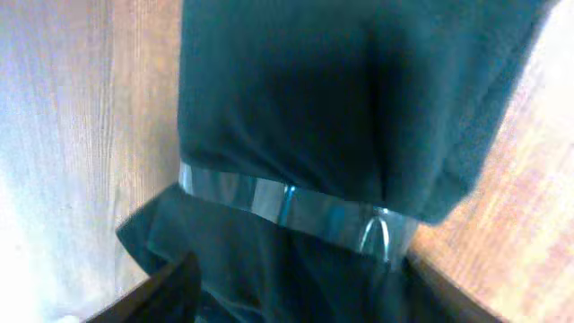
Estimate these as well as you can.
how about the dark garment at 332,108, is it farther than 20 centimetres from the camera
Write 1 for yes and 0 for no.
0
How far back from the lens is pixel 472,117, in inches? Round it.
roughly 3 inches
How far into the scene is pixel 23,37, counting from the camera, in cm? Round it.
roughly 25 centimetres
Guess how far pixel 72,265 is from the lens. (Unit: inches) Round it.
roughly 12 inches
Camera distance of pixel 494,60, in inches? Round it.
roughly 3 inches
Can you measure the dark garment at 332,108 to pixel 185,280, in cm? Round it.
roughly 7 centimetres
